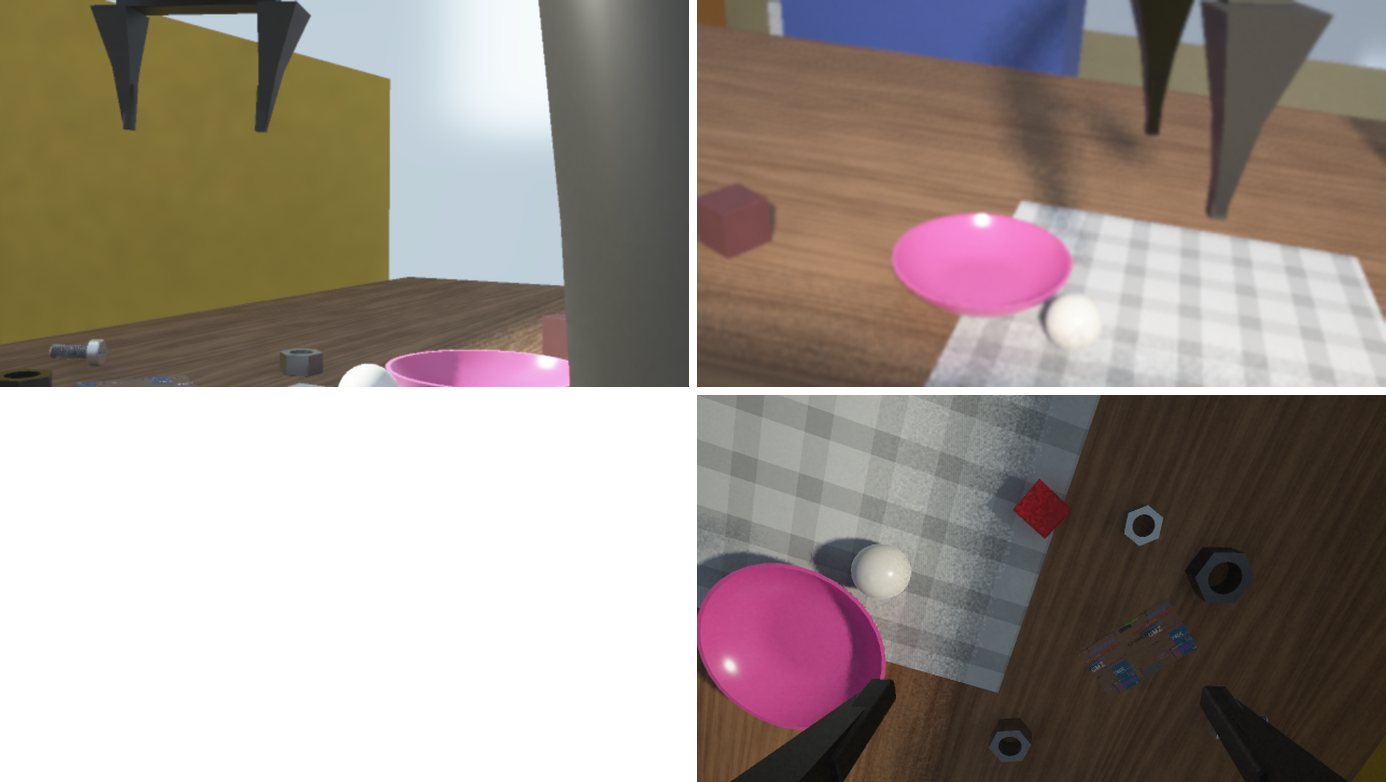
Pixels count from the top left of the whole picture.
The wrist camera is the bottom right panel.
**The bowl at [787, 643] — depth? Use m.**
0.30 m.

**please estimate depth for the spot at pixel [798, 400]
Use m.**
0.25 m.

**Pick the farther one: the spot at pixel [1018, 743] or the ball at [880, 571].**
The spot at pixel [1018, 743].

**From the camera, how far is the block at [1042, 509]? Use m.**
0.26 m.

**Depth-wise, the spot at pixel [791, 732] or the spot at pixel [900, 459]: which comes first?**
The spot at pixel [900, 459].

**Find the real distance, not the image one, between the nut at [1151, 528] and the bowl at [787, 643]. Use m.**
0.30 m.

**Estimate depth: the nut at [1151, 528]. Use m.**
0.27 m.

